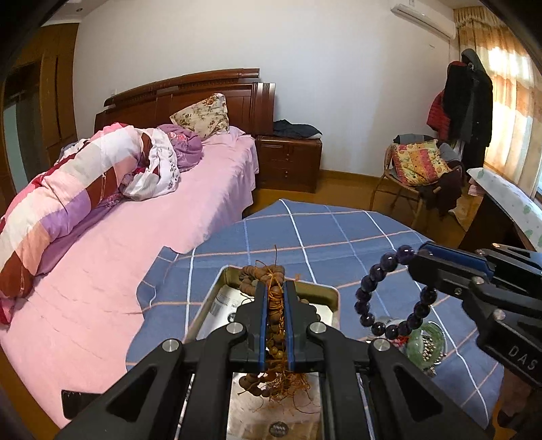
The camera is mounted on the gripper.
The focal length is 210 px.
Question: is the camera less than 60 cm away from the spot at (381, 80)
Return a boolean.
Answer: false

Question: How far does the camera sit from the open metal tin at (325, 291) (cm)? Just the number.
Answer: 24.2

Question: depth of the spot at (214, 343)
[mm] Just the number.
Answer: 69

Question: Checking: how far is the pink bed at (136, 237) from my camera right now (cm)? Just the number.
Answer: 56.4

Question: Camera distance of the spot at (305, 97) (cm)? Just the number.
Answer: 160.5

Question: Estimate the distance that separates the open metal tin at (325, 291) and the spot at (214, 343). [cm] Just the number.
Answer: 19.6

